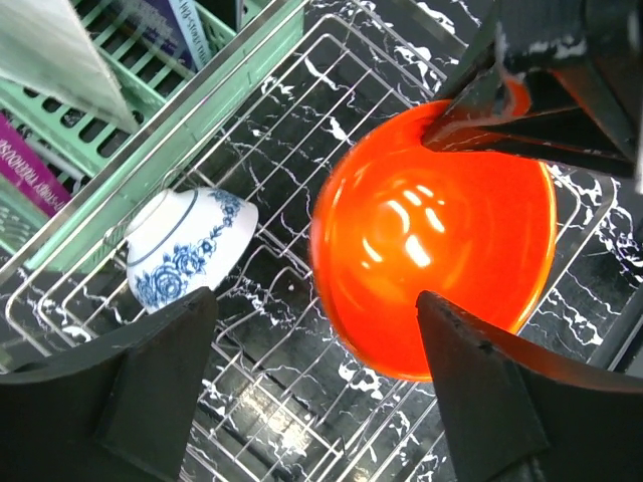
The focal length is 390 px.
[request] What's the camera depth reading for pixel <8, 332>, in cm?
[reply] About 36.3 centimeters
[request] Pixel <17, 218> is it farther from camera than pixel <373, 265>?
[reply] Yes
[request] If you measured from the camera, would pixel <97, 313> or pixel <365, 149> be closer?
[reply] Pixel <365, 149>
[request] From the camera's viewpoint, is pixel <162, 457> closer in than pixel <315, 461>?
[reply] Yes
[request] Distance between pixel <17, 218> and pixel <162, 457> please
(Unit: cm)
[reply] About 34.9 centimeters
